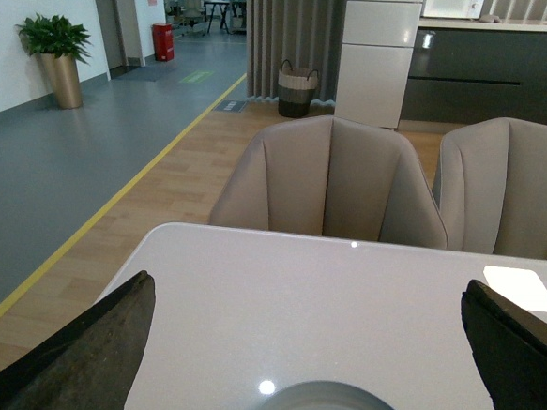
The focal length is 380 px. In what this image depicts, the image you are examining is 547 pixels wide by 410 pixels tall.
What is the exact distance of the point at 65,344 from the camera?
0.069 meters

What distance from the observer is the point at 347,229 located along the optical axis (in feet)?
2.693

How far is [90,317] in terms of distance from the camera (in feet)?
0.254

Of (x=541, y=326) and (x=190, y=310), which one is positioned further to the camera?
(x=190, y=310)

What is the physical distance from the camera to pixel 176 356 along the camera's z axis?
1.631 ft

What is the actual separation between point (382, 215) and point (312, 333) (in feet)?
1.164

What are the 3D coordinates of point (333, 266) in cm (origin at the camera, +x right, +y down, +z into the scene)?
(11.0, 11.3, 68.2)

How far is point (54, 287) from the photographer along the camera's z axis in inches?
61.69

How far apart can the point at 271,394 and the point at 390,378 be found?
0.497ft

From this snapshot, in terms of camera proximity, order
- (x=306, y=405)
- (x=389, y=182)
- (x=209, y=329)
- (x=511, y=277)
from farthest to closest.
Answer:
1. (x=389, y=182)
2. (x=511, y=277)
3. (x=209, y=329)
4. (x=306, y=405)

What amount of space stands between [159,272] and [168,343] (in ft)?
0.540

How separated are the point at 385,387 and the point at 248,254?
1.114ft

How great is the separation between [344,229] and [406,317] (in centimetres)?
28.8

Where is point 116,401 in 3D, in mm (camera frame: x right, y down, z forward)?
(-35, 43, 82)

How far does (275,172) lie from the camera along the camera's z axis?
31.13 inches

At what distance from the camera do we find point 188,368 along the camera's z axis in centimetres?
48.1

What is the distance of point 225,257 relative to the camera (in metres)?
0.698

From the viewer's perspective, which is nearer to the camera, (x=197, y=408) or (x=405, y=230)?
(x=197, y=408)

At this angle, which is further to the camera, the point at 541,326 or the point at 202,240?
the point at 202,240

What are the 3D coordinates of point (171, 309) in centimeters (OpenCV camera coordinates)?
(-15.7, 16.1, 57.4)

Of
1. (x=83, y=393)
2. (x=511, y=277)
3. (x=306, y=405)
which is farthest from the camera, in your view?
(x=511, y=277)

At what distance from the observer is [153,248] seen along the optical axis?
2.343 ft

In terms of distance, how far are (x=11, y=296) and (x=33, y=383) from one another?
1.798 m
